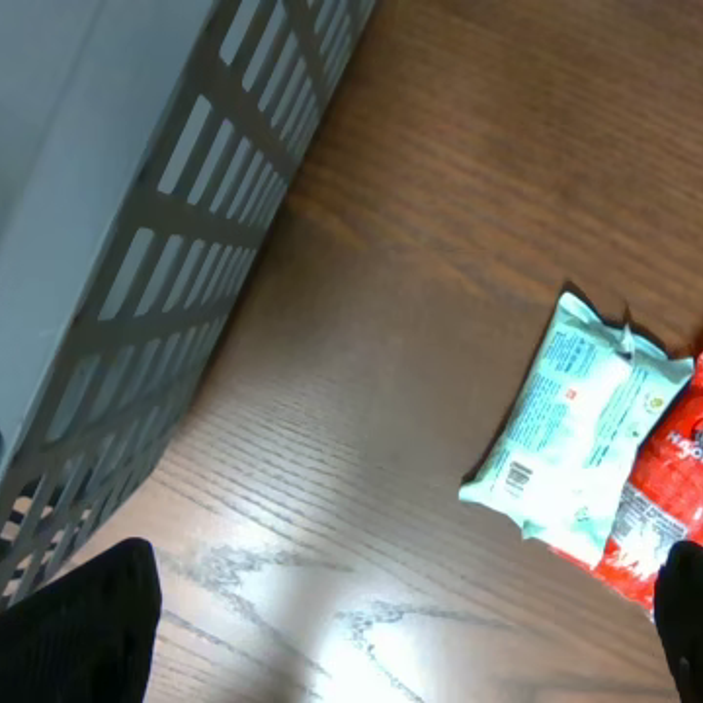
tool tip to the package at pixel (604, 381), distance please 27.3cm
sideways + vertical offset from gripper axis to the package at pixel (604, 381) right by 10.9cm; down by 9.4cm
